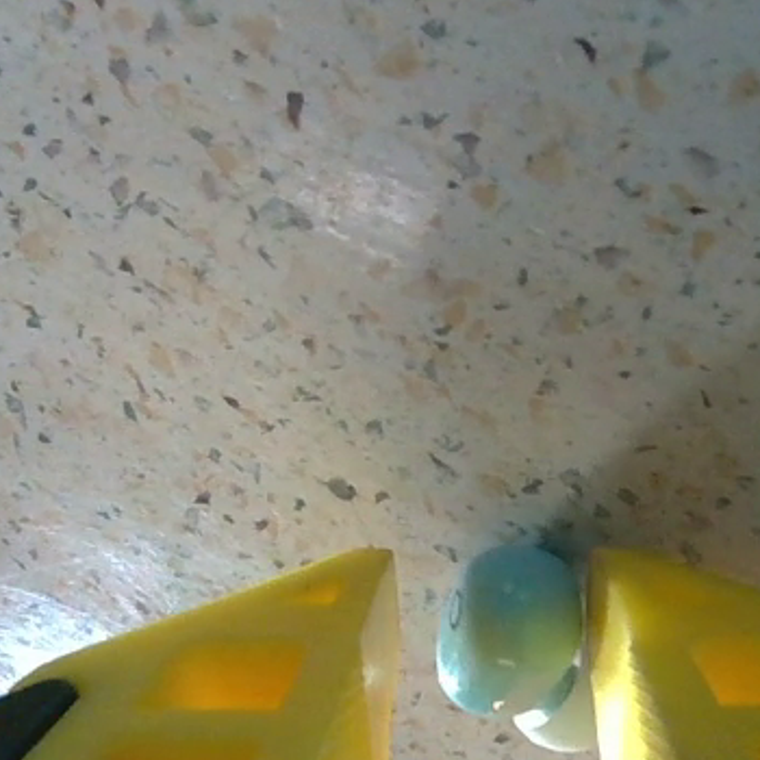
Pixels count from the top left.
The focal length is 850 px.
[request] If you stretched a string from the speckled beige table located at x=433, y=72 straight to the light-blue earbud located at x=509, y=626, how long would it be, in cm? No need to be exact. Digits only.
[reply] 6
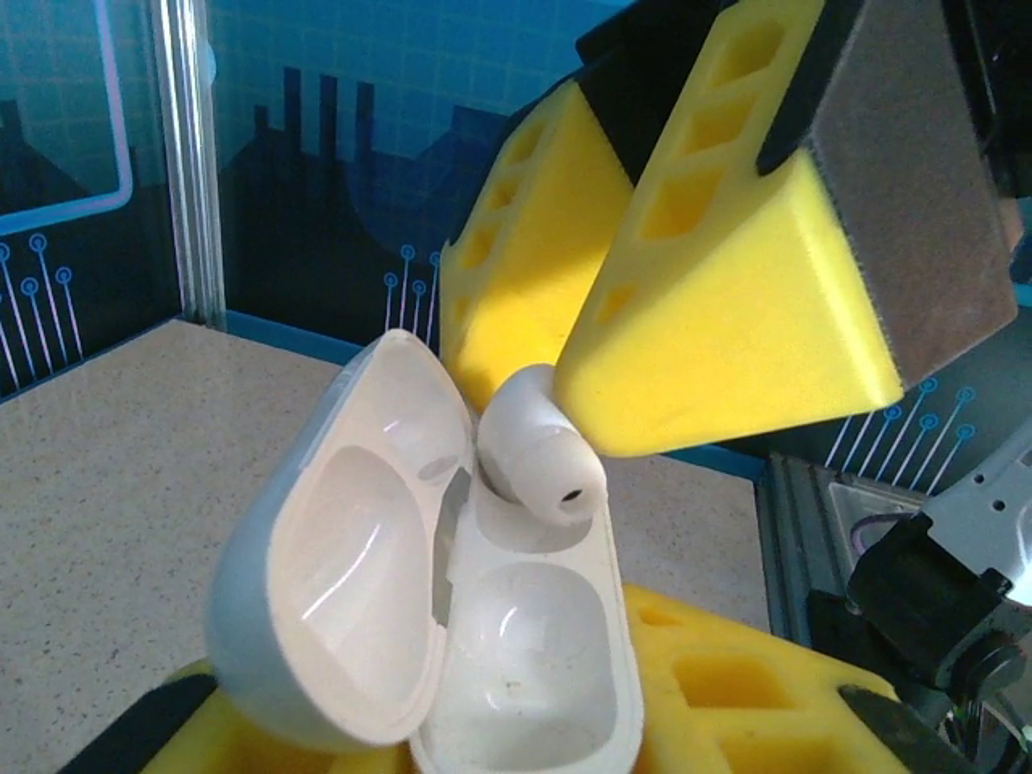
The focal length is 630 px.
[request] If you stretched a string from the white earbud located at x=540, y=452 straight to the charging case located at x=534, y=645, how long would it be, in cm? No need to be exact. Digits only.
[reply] 2
